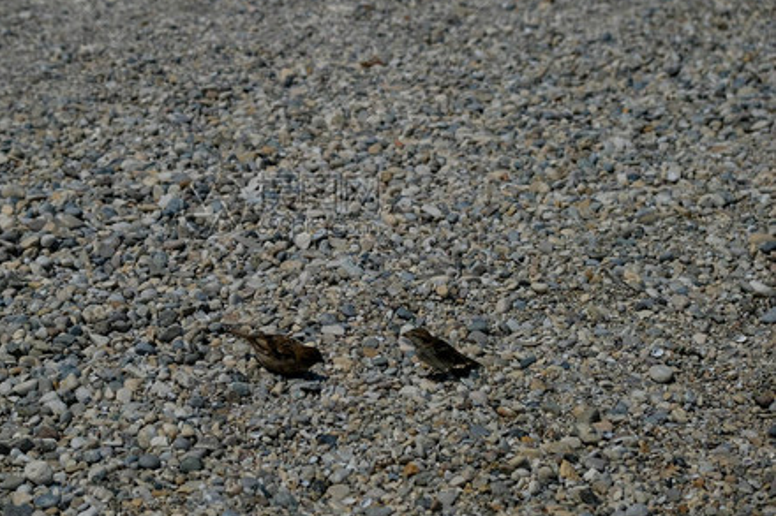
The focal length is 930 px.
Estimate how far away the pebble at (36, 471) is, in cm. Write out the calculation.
Edge pixels: (23, 472), (53, 472)
Physical size: about 11.9 cm
Apparent size = 53 - 23 = 30 px
Distance from the camera = focal length * physical size / apparent size = 930 * 11.9 / 30 = 368.9 cm
